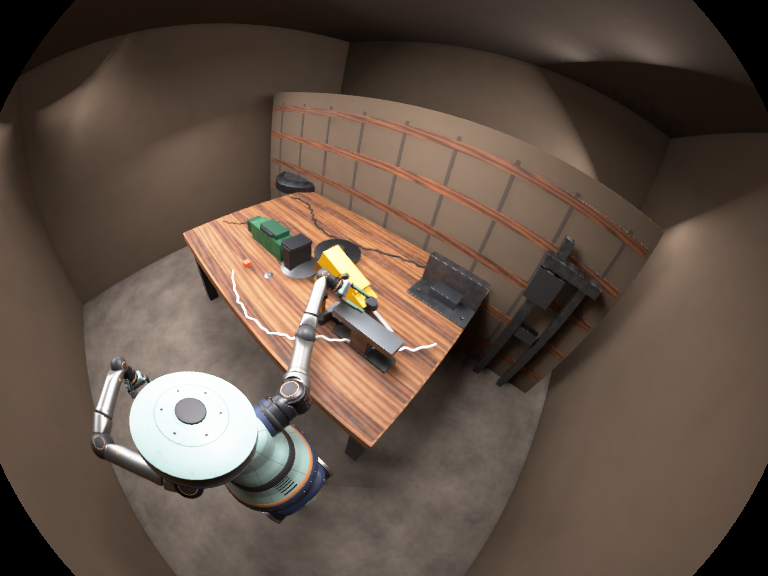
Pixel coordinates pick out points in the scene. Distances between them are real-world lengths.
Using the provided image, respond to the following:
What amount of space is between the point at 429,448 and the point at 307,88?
4.415m

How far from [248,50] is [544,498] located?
489.3 centimetres

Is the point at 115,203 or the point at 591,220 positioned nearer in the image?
the point at 591,220

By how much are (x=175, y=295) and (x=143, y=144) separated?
68.07 inches

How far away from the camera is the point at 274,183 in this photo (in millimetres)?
2992

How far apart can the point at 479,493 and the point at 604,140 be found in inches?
133.30

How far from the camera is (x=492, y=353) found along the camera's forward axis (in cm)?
194.6

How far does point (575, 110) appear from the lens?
1626 millimetres

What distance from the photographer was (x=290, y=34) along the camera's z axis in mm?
1931

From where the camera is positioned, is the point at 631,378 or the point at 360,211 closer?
the point at 631,378

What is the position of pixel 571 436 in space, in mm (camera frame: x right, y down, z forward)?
(1284, 1017, 1197)

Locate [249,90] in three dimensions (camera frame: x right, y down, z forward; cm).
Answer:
(-164.9, -242.2, 214.5)

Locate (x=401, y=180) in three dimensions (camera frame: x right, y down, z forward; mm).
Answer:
(139, -857, 1903)

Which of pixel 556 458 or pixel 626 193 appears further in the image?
pixel 626 193

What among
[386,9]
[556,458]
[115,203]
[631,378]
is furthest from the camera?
[115,203]

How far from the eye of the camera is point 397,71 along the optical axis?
2538 mm

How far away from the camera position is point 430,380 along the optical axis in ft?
6.667

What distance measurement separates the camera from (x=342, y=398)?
3.409ft

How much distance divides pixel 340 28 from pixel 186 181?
8.737 feet

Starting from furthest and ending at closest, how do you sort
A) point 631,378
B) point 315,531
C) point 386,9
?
point 386,9
point 315,531
point 631,378

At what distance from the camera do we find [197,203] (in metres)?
2.513

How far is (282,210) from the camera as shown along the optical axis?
2.171 meters

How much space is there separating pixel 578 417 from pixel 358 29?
14.577 feet
